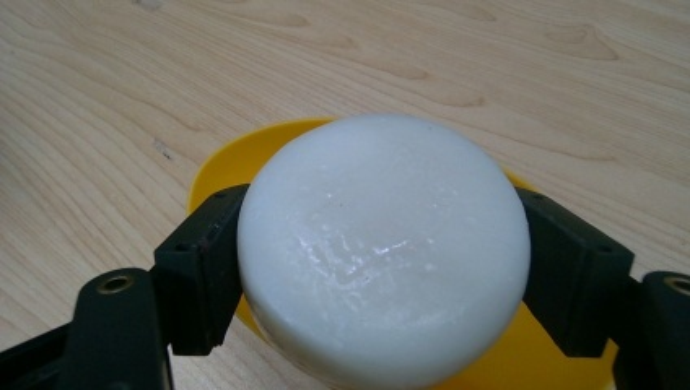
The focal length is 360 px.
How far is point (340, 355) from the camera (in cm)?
6.3
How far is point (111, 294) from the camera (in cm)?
6.1
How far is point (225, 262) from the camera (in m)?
0.077
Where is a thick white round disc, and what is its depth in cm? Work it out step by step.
Pixel: (384, 234)
Endpoints: (240, 251), (528, 251)
Apparent span = 528 - 240 = 288 px
Real span ≈ 6.0 cm
Distance from the camera = focal length * real span / apparent span = 360 * 6.0 / 288 = 7.5 cm
